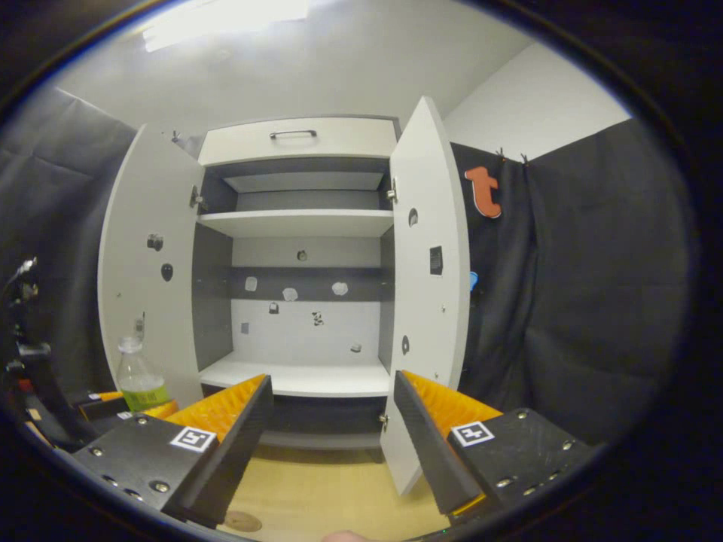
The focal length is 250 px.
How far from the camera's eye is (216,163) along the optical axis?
1.528ft

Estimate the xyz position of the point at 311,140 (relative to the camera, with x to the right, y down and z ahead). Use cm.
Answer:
(-11.1, -36.5, 50.3)

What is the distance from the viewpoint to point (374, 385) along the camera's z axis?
0.544 meters

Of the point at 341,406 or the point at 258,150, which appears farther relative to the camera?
the point at 341,406

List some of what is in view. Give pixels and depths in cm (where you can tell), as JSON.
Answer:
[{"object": "handle", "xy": [294, 132], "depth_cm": 49.7}, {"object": "wooden tabletop", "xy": [328, 496]}, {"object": "bottle", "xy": [139, 376], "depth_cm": 22.8}, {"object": "coaster", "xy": [242, 521]}]

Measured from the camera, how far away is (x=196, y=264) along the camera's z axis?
1.563ft

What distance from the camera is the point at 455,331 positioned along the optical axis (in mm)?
249

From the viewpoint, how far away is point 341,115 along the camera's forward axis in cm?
53.1

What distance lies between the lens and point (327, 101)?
1.697 metres

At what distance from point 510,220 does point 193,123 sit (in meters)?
2.677

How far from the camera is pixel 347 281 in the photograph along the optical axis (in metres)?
0.751

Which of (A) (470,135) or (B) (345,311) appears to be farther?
(A) (470,135)

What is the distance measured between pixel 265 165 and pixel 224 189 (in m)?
0.184

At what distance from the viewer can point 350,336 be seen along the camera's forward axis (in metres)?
0.748

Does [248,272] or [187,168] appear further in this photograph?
[248,272]

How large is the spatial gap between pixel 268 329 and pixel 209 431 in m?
0.700

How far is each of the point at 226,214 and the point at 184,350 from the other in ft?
1.194

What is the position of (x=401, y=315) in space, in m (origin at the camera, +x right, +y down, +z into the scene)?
(0.079, 0.096, 0.451)
